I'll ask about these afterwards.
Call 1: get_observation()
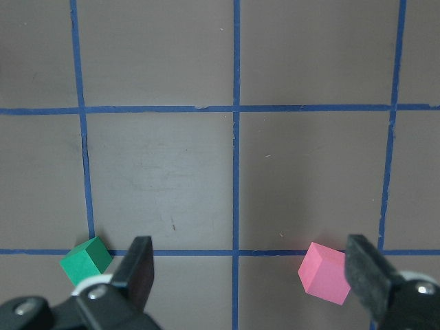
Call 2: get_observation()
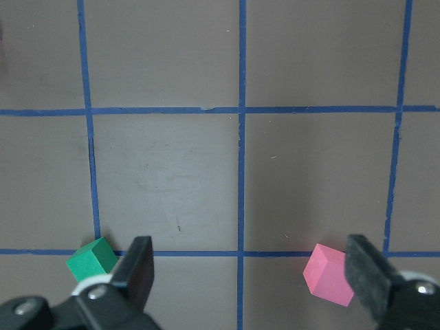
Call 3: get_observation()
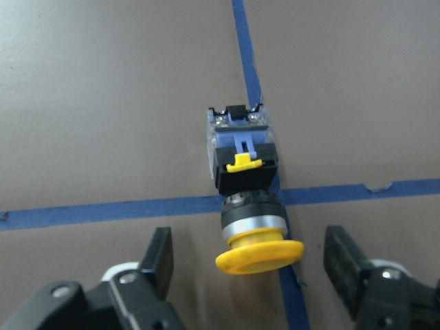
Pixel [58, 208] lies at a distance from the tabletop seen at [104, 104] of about 7.0 centimetres.
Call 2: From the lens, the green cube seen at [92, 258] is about 48.3 centimetres away.
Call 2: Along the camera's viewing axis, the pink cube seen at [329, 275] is 46.8 centimetres out.
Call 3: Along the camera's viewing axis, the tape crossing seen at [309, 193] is 18.0 centimetres out.
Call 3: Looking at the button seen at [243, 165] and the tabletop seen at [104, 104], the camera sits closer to the button.
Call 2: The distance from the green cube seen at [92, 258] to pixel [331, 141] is 40.6 centimetres.
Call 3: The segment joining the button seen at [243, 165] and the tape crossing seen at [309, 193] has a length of 5.8 centimetres.
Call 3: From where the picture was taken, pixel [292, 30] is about 24.8 centimetres away.
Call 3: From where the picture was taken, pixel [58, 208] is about 16.5 centimetres away.
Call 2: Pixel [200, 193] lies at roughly 51.9 centimetres from the camera.
